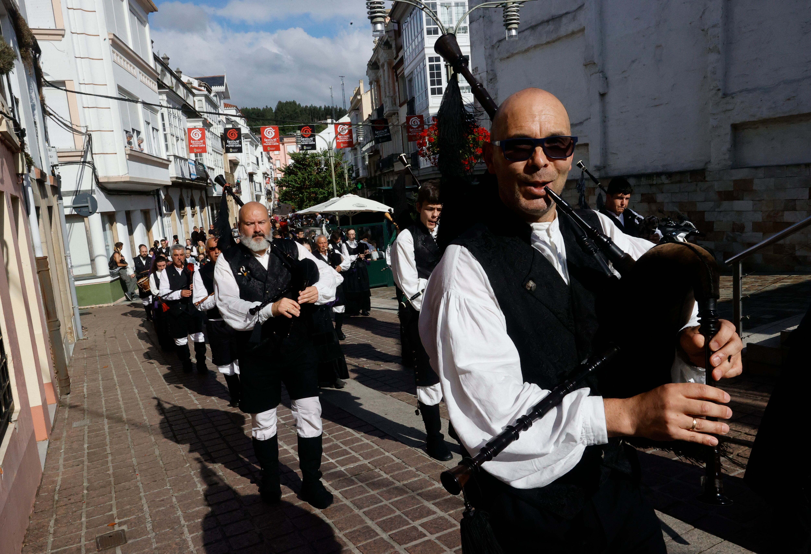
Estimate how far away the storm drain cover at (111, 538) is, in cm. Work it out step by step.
Opposite edges: (96, 543), (126, 535)
Real size ≈ 22.0 cm
Apparent size = √((126 − 96)² + (543 − 535)²) = 31 px
Focal length ≈ 590 px
Distance = focal length × real size / apparent size = 590 × 22.0 / 31 = 418.7 cm
